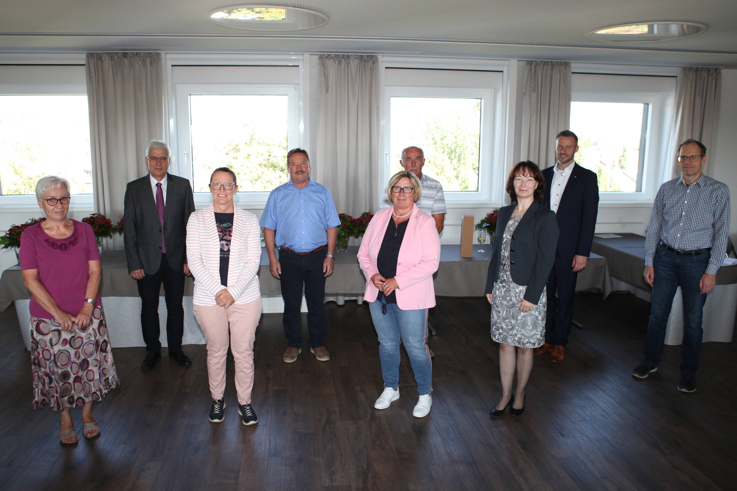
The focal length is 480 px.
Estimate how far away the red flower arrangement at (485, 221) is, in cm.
491.4
